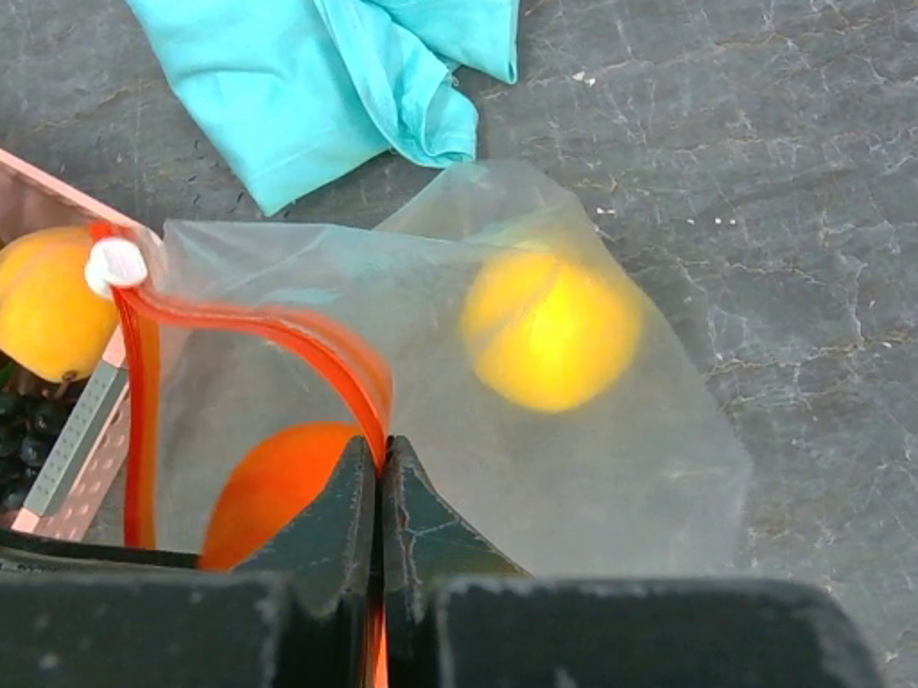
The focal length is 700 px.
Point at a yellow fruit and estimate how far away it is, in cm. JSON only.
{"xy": [43, 318], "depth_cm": 34.4}
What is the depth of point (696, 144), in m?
0.37
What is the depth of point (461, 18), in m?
0.37
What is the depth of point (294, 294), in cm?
39.2
